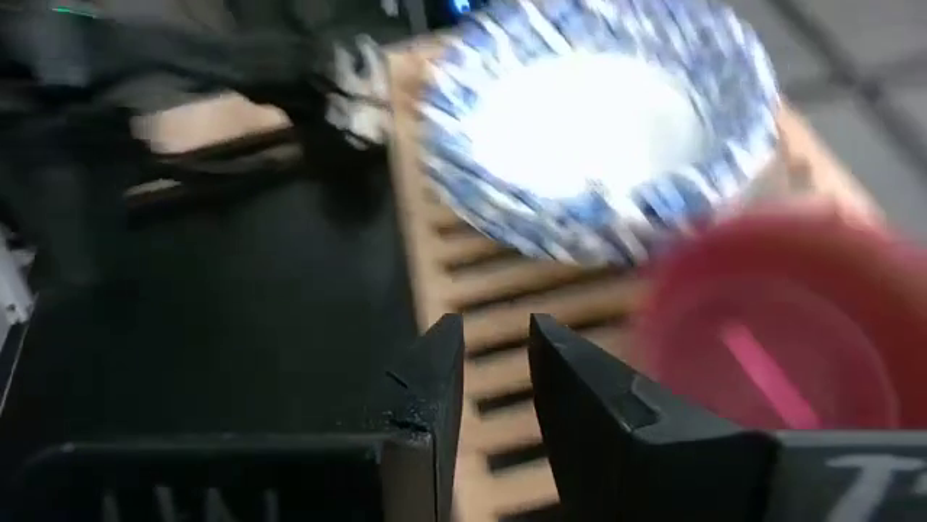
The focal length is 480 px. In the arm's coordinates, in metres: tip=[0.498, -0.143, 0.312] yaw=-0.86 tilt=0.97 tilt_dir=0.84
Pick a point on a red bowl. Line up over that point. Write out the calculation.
Red bowl: at (775, 326)
Going straight down, the gripper lands at: (535, 461)
Gap right in the picture ≈ 0.106 m
Gap up in the picture ≈ 0.043 m
Picture right, in the arm's axes = (cos(yaw), sin(yaw)) = (cos(-0.86), sin(-0.86)) = (0.652, -0.758)
Picture up, in the arm's axes = (-sin(yaw), cos(yaw)) = (0.758, 0.652)
Move = gap right × picture right + gap up × picture up = 0.106 × (0.652, -0.758) + 0.043 × (0.758, 0.652) = (0.102, -0.052) m
Target = tip + move = (0.498, -0.143) + (0.102, -0.052) = (0.600, -0.195) m
Length of the move = √(0.102² + (-0.052)²) = 0.114 m
Lined up before moving (within 0.02 m)? 0.114 ≥ 0.02, so no
